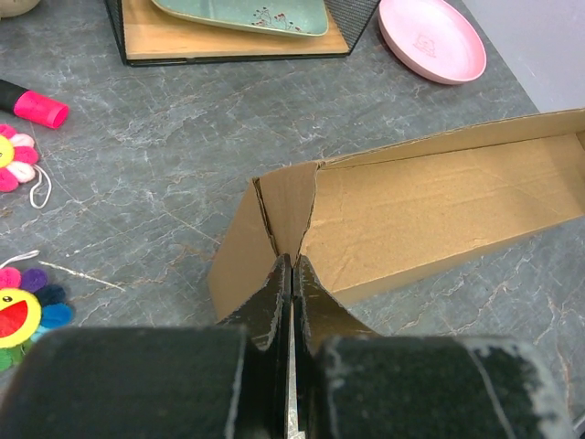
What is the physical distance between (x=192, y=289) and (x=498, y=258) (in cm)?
37.1

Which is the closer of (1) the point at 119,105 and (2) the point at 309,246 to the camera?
(2) the point at 309,246

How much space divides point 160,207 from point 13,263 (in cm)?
11.8

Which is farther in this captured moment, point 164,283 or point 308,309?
point 164,283

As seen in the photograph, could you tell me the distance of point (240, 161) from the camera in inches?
14.88

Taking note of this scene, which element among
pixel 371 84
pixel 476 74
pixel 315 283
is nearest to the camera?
pixel 315 283

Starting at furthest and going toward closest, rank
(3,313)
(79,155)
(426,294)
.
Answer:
1. (426,294)
2. (79,155)
3. (3,313)

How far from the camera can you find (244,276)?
0.212 m

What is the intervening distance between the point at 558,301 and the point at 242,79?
485 mm

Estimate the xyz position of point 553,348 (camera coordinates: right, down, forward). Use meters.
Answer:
(0.304, 0.152, 0.420)

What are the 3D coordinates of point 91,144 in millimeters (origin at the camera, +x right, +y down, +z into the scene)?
(-191, -71, 330)

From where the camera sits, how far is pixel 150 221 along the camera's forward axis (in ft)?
1.053

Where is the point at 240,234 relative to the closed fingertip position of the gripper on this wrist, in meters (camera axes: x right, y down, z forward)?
(-0.030, -0.011, 0.052)

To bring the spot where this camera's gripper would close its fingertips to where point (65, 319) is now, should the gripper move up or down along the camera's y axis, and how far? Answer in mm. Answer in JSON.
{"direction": "down", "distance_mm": 54}

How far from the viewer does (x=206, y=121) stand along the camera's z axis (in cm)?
38.3

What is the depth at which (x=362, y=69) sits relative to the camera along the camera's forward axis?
1.658ft

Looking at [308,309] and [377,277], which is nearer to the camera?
[308,309]

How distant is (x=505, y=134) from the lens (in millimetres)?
228

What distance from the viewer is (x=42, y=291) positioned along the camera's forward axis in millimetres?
259

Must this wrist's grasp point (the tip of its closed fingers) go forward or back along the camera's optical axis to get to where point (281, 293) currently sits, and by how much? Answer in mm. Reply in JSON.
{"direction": "back", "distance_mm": 43}

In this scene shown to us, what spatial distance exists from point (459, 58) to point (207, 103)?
0.437 meters

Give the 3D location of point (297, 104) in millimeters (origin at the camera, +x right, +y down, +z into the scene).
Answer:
(0, -142, 437)

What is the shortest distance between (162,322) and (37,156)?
182 millimetres

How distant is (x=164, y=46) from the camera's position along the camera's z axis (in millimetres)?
386

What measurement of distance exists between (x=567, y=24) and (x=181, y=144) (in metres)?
0.662

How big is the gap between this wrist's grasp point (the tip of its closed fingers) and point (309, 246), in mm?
23

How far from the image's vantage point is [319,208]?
0.587ft
